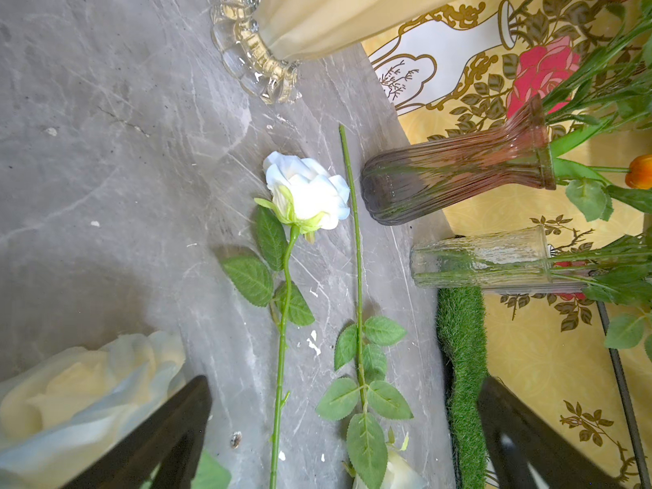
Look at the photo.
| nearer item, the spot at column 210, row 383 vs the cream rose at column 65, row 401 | the cream rose at column 65, row 401 |
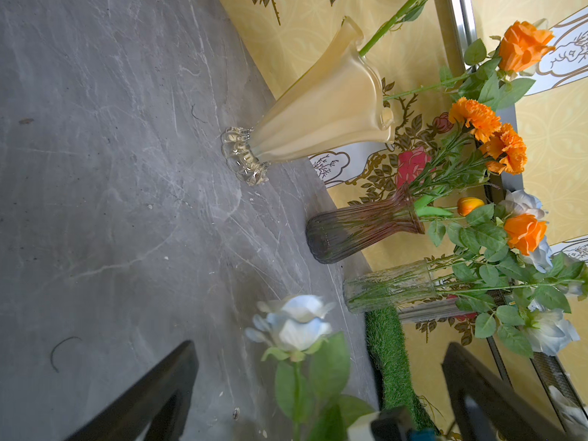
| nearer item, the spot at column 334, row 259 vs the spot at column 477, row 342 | the spot at column 334, row 259 |
